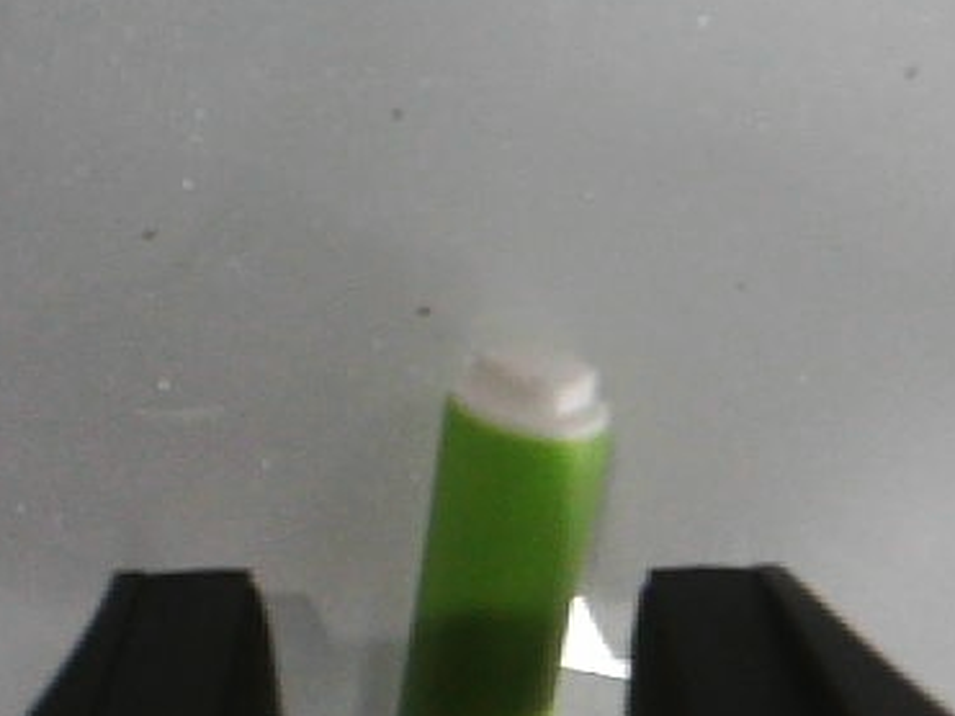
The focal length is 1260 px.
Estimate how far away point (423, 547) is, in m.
0.133
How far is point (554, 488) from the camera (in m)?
0.124
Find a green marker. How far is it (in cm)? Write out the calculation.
Pixel: (523, 426)
Edges: (407, 655), (554, 678)
Apparent span = √((554 − 407)² + (678 − 655)²) = 149 px
Physical span ≈ 1.5 cm
Depth = focal length × physical span / apparent span = 1260 × 1.5 / 149 = 12.7 cm
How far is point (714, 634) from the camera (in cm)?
10.1
